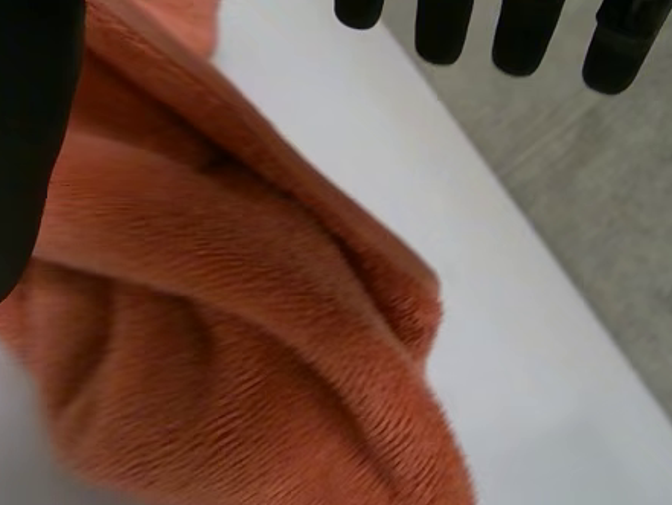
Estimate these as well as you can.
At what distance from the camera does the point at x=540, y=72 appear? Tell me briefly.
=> 0.645 meters, roughly.
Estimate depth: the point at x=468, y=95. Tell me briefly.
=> Roughly 0.696 meters from the viewpoint.
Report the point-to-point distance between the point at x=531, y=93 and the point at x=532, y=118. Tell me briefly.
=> Somewhere around 0.027 meters.
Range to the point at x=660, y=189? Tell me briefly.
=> 0.578 meters from the camera.
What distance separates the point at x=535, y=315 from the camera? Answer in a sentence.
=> Its depth is about 0.495 meters.
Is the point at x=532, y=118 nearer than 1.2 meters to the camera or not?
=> yes
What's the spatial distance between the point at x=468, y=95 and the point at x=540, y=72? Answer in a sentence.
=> It comes to 0.084 meters.
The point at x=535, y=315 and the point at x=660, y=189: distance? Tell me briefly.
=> About 0.203 meters, straight-line.
